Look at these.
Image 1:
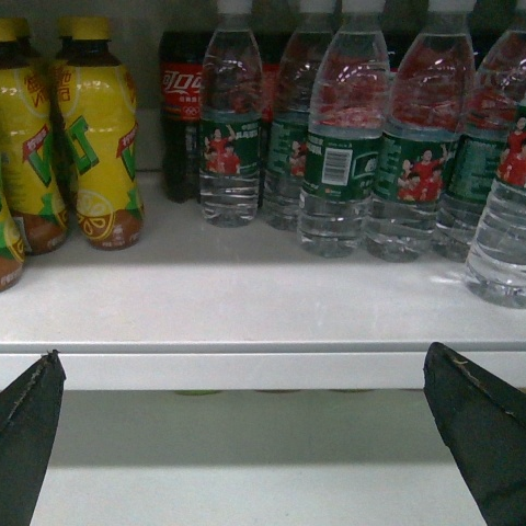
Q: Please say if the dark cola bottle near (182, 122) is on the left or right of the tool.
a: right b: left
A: b
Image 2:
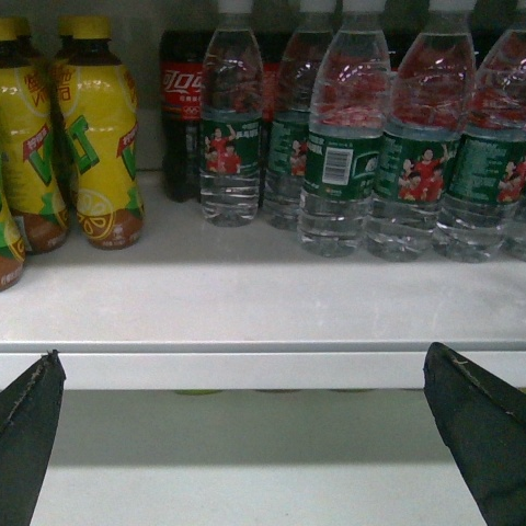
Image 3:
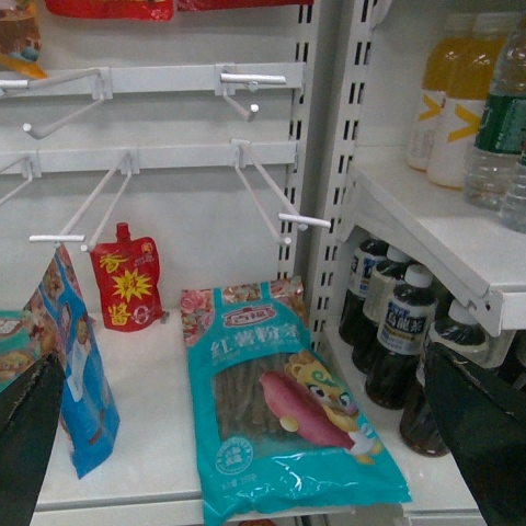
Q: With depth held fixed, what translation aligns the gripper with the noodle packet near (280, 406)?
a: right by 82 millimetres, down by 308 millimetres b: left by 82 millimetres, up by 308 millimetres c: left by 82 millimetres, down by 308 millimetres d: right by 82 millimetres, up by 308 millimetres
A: a
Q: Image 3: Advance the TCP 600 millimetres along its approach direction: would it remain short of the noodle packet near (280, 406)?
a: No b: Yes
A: a
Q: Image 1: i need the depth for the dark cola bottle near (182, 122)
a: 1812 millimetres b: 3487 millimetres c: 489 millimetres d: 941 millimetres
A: c
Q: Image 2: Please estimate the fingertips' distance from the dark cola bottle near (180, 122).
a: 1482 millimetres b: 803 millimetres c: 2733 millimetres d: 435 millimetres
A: d
